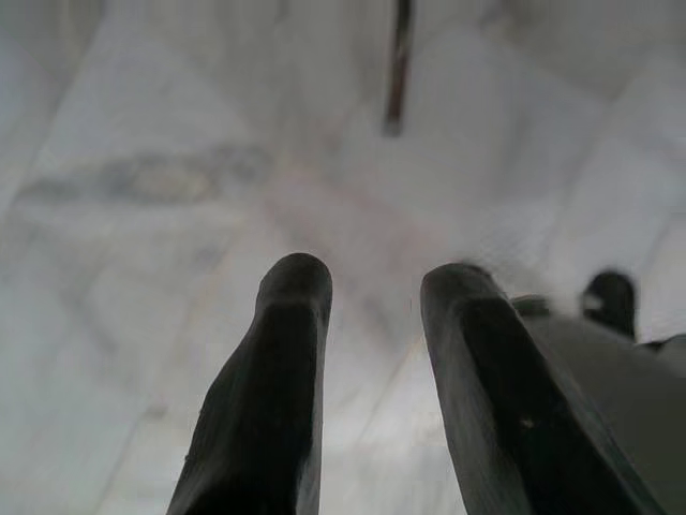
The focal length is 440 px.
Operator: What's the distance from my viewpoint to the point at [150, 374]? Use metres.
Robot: 0.641 m.
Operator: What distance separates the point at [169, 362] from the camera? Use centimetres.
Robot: 63.9 cm.
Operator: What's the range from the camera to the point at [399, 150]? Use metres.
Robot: 0.615 m.
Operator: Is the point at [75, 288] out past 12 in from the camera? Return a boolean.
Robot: True
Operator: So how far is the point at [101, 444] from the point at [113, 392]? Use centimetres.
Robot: 8.2 cm.
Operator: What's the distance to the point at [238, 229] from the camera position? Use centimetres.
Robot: 62.7 cm.
